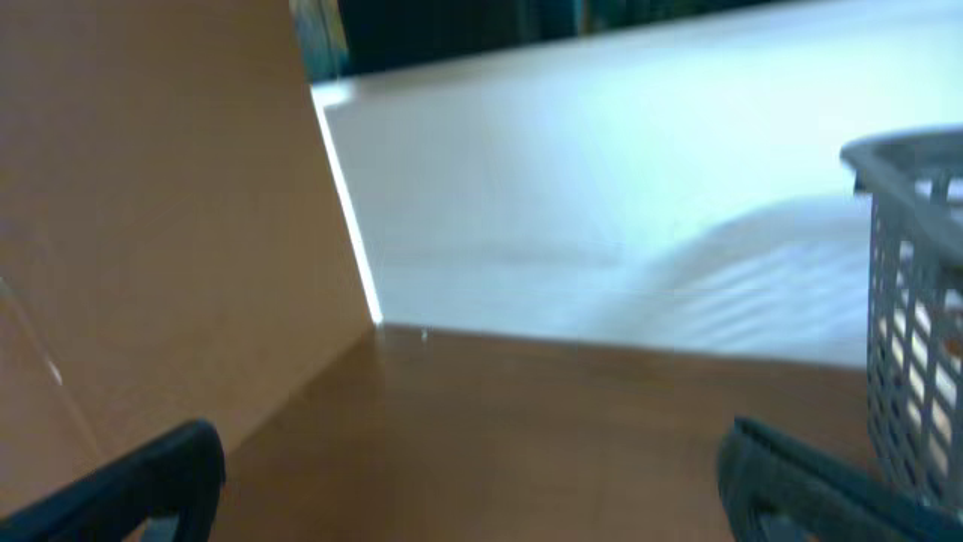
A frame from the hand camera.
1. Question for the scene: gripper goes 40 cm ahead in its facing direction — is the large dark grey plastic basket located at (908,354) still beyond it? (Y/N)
N.
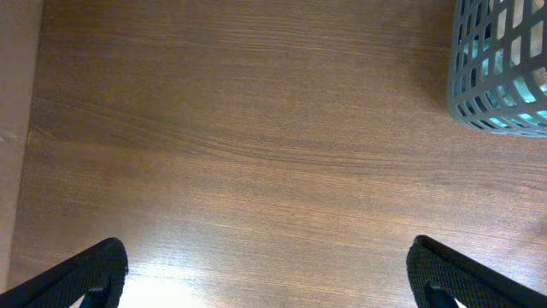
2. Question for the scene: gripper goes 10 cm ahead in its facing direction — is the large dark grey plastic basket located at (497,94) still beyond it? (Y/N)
Y.
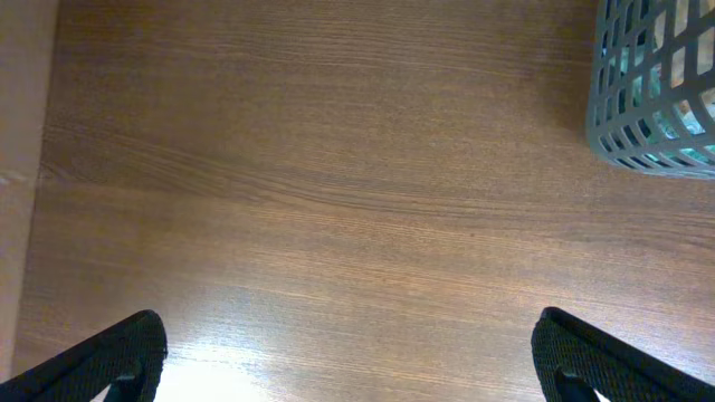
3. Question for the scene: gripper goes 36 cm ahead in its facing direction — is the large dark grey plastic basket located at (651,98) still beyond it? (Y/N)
N.
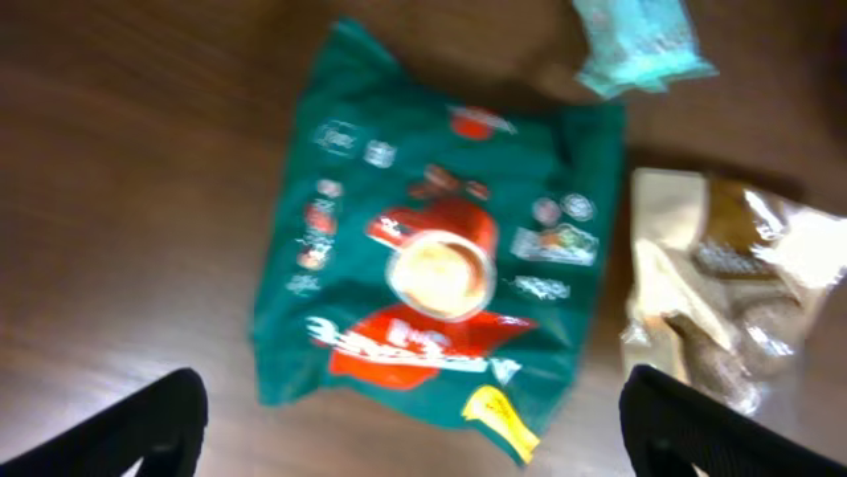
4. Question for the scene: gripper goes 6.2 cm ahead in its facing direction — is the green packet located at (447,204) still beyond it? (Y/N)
Y.
